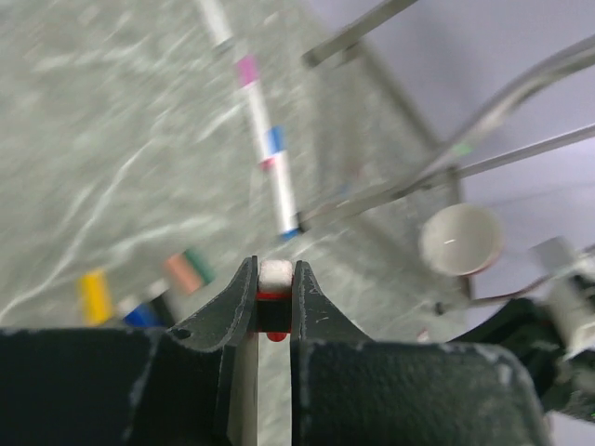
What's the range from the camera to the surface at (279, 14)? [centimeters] Around 48.9 cm.
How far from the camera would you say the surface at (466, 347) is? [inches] Looks like 1.3 in.
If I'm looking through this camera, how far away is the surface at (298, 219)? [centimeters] Looks like 39.0 cm.
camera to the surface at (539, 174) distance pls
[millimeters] The surface at (539, 174) sits about 791 mm away.
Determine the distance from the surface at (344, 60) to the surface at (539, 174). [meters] Just about 0.573 m.
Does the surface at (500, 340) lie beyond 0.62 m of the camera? No
